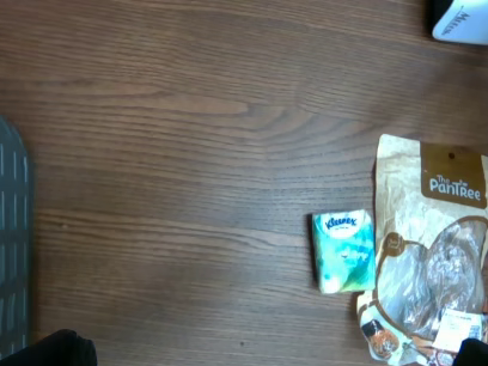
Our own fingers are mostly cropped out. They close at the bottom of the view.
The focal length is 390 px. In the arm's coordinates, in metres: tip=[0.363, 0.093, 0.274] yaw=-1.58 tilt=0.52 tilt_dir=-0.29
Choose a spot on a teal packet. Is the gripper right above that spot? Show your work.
Teal packet: pixel (343, 229)
Going straight down, the gripper lands at: (223, 264)
Gap right in the picture ≈ 0.109 m
Gap up in the picture ≈ 0.035 m
Picture right, in the arm's axes = (cos(yaw), sin(yaw)) = (cos(-1.58), sin(-1.58)) = (-0.009, -1.000)
Picture up, in the arm's axes = (-sin(yaw), cos(yaw)) = (1.000, -0.009)
Move = gap right × picture right + gap up × picture up = 0.109 × (-0.009, -1.000) + 0.035 × (1.000, -0.009) = (0.034, -0.109) m
New position = tip + move = (0.363, 0.093) + (0.034, -0.109) = (0.397, -0.016) m
Distance to move = √(0.034² + (-0.109)²) = 0.114 m
Lined up (within 0.02 m)? 0.114 ≥ 0.02, so no
